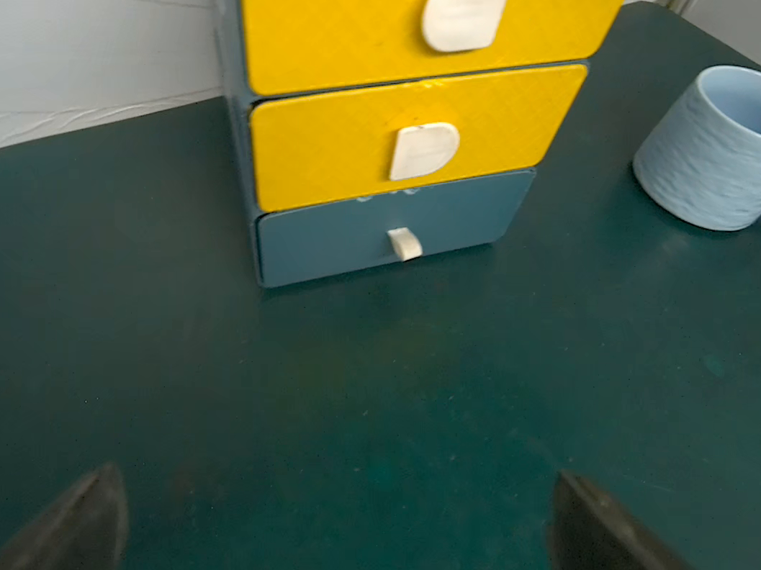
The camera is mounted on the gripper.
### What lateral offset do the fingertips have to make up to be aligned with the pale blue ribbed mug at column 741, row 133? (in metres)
Right: 0.285 meters

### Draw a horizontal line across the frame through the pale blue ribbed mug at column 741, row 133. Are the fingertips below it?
Yes

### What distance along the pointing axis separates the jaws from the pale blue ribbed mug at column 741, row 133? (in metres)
~0.271 meters

